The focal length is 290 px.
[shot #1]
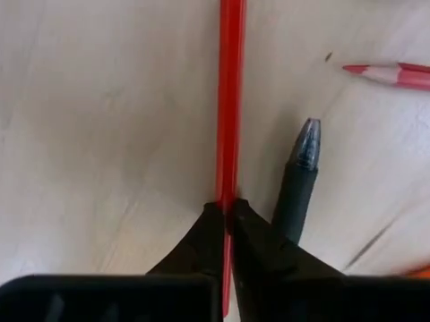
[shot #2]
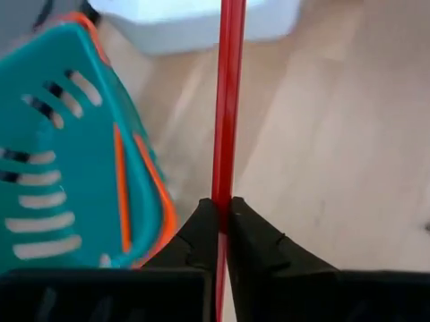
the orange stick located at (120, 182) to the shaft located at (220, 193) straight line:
21.3 cm
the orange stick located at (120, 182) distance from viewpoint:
28.8 cm
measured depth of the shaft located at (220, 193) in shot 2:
9.9 cm
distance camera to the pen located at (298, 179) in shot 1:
9.6 cm
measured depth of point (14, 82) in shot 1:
7.8 cm
